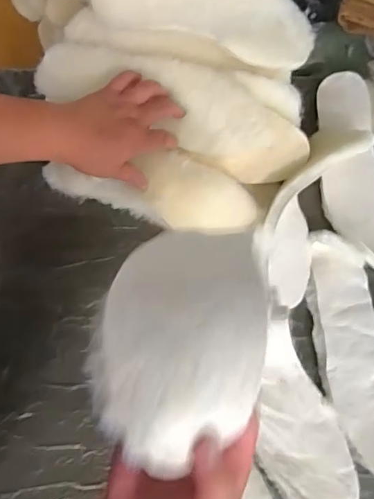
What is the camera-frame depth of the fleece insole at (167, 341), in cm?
27.2
